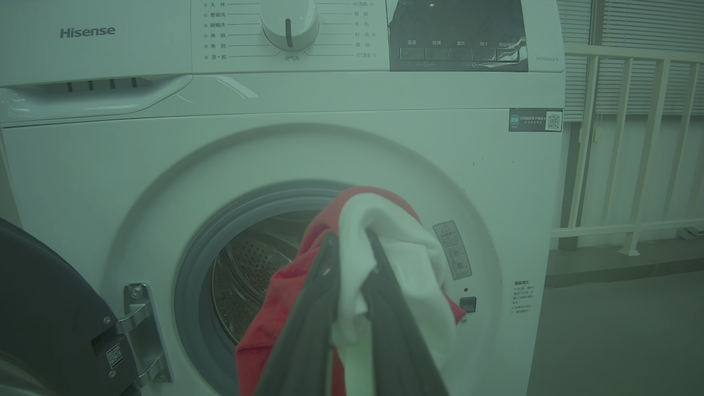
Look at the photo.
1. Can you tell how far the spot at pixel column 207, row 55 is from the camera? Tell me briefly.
It's roughly 242 mm from the lens.
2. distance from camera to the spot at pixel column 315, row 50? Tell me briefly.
I'd estimate 252 mm.
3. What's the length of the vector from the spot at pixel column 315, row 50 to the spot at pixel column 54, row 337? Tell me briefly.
Close to 321 mm.
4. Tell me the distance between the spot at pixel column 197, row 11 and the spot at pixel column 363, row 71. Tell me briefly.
Best guess: 158 mm.
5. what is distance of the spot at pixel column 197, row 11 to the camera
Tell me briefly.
234 mm.
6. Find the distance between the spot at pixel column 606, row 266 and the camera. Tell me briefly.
It's 1208 mm away.
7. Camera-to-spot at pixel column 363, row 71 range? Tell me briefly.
Looks like 261 mm.
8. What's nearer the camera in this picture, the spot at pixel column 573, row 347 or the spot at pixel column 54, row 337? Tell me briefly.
The spot at pixel column 54, row 337, I think.
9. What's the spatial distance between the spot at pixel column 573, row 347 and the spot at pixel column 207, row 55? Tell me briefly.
Estimated: 1201 mm.
